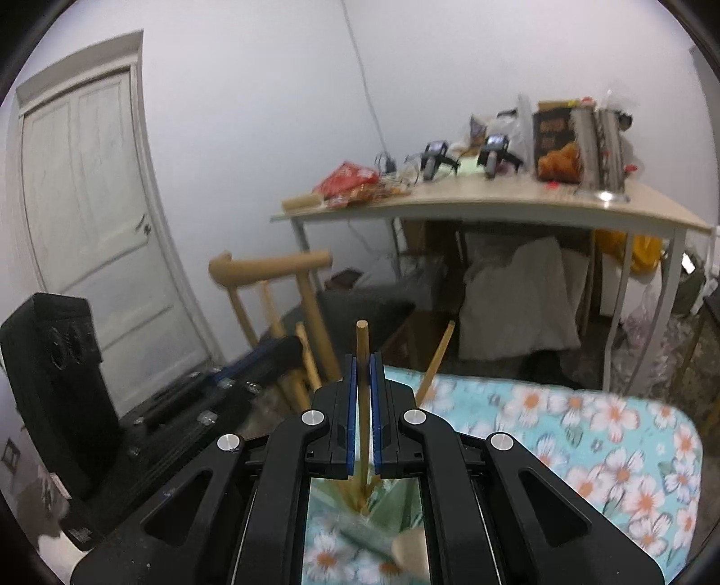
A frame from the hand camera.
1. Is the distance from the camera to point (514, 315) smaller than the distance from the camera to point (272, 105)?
Yes.
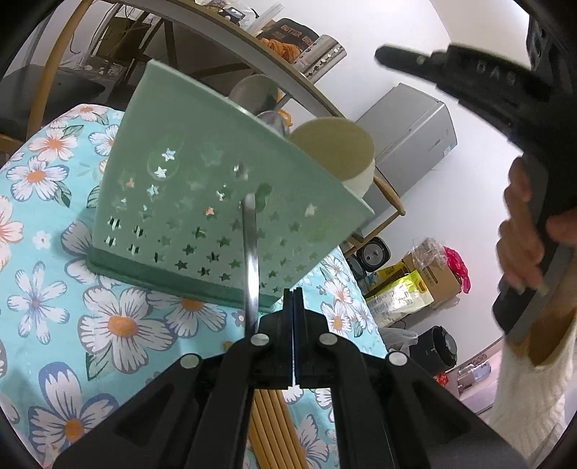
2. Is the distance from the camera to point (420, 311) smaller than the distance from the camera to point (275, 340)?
No.
